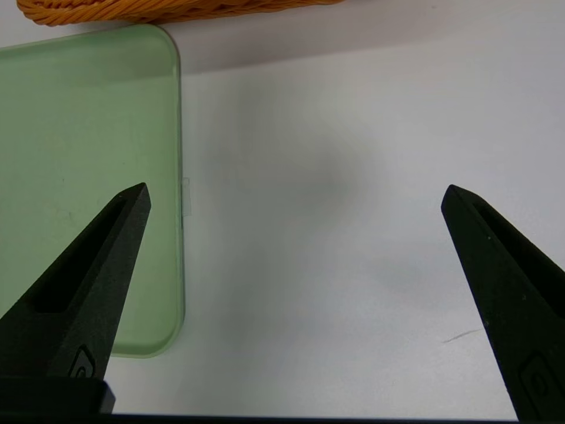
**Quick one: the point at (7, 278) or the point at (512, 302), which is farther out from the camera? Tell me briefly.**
I'd go with the point at (7, 278).

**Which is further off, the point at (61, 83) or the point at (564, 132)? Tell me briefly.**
The point at (61, 83), it's more distant.

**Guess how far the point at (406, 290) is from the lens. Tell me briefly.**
Roughly 27.1 cm from the viewpoint.

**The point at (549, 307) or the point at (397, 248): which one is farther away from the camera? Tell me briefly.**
It would be the point at (397, 248).

